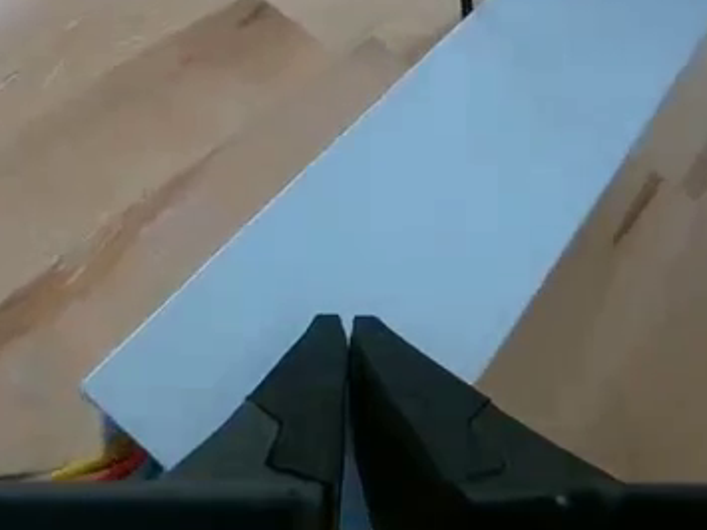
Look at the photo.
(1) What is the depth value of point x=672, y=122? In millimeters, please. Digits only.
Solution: 265
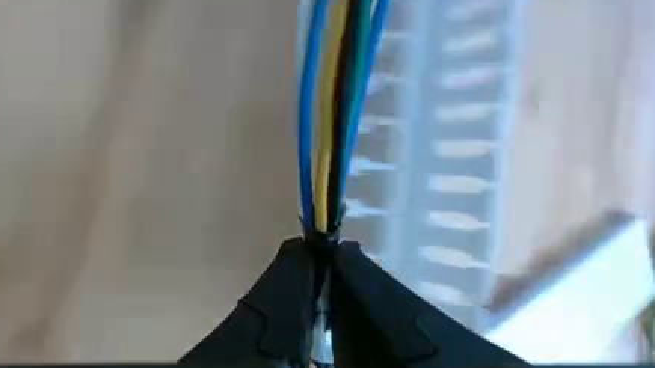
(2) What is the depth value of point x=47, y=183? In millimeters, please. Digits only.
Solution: 141
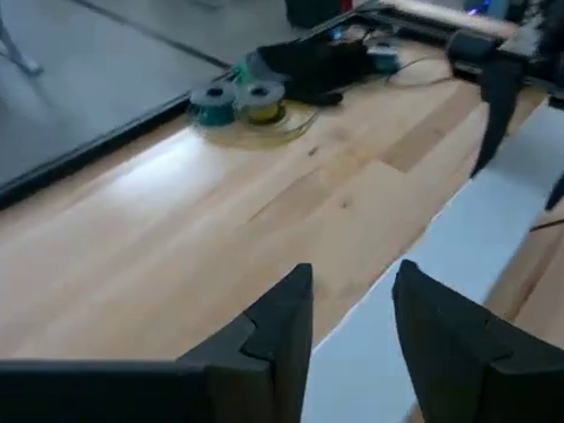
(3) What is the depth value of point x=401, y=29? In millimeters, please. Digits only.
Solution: 700
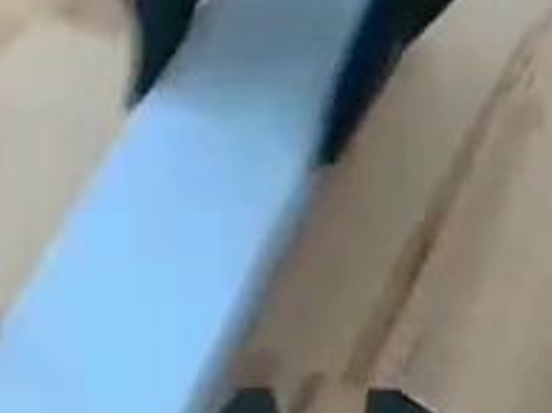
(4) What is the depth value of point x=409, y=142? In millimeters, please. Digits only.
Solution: 402
